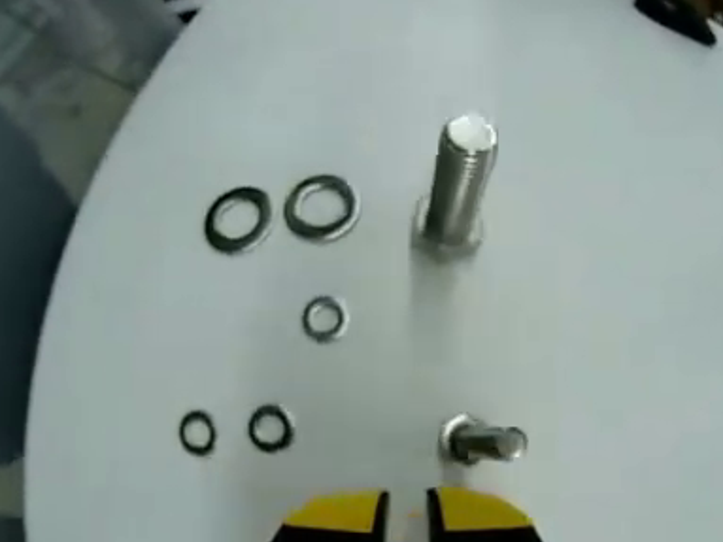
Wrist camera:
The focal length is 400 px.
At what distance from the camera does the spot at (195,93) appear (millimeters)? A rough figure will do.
228 mm
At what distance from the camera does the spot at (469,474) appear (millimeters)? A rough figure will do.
134 mm
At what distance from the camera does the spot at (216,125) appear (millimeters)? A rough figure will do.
213 mm
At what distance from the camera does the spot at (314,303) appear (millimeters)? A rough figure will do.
166 mm
